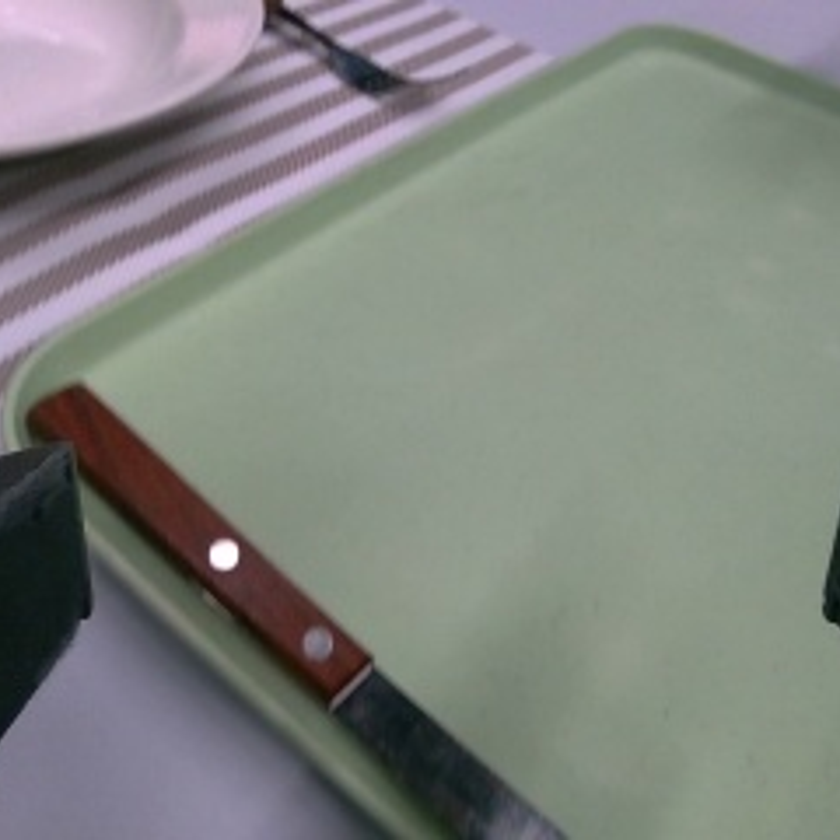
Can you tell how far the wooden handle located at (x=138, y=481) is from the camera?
Approximately 17.0 centimeters.
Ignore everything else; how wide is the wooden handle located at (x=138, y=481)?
Approximately 1.3 centimeters.
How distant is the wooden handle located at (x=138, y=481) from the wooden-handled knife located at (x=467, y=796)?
Approximately 9.5 centimeters.
